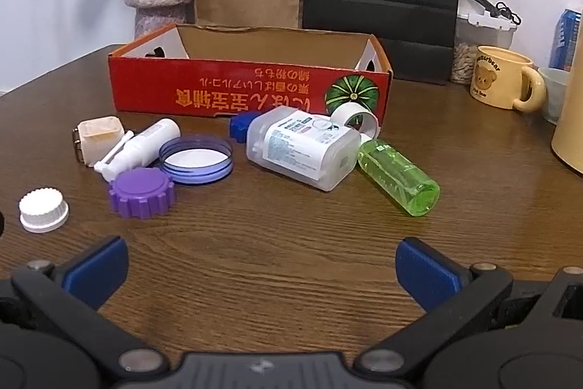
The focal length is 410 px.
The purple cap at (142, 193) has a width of 5.2cm.
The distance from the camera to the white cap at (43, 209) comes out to 28.0cm.
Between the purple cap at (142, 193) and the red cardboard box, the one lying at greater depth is the red cardboard box.
